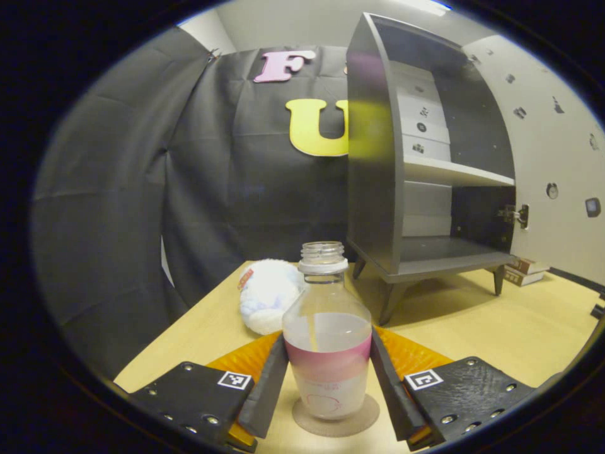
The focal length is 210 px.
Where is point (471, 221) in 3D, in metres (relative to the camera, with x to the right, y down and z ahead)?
(0.483, -0.021, 0.431)

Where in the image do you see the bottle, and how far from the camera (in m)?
[326,340], 0.095 m

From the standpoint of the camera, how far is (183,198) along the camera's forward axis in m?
0.704

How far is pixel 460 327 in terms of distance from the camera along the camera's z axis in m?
0.248

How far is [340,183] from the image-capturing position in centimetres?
70.8

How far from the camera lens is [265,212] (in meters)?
0.727

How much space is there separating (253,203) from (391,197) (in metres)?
0.546

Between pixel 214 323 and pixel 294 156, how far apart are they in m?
0.634

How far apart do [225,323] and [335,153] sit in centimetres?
67.4

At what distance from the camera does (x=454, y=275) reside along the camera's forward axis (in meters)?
0.470

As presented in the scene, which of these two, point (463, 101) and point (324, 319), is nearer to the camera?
point (324, 319)

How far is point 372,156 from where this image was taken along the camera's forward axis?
348mm

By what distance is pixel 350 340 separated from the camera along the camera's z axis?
0.311 ft

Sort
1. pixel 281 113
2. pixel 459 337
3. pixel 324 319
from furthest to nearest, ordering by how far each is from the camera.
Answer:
pixel 281 113 > pixel 459 337 > pixel 324 319

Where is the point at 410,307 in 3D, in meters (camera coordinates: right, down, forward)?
(0.233, 0.204, 0.364)

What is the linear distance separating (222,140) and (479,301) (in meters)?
1.013

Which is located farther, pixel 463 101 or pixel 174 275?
pixel 174 275

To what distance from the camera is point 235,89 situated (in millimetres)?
664

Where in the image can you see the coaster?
(336,419)
